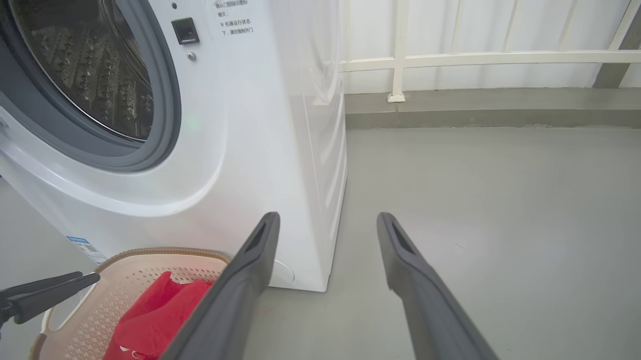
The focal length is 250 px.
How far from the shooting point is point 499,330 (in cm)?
40.8

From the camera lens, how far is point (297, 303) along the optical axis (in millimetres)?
495

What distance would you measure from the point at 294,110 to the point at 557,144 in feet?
3.330

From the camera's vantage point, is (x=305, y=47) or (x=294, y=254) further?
(x=294, y=254)

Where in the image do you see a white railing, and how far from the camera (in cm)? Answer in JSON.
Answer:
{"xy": [401, 60], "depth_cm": 98.9}

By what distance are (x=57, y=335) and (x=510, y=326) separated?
2.435ft

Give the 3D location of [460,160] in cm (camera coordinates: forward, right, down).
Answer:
(81.8, 46.7, -13.3)

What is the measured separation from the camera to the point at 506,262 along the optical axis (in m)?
0.506

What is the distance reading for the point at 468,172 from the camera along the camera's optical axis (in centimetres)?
76.0

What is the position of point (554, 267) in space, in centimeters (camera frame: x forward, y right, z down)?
(48.2, 47.4, 13.6)

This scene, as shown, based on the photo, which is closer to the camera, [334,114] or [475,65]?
[334,114]

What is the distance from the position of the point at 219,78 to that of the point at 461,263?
55.0 cm

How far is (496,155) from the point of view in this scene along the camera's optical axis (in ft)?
2.656

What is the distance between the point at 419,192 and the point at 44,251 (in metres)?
1.140

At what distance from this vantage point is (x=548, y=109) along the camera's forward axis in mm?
867

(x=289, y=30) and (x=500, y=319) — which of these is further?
(x=500, y=319)

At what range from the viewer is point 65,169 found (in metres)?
0.406

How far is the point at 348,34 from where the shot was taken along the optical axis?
3.303 feet
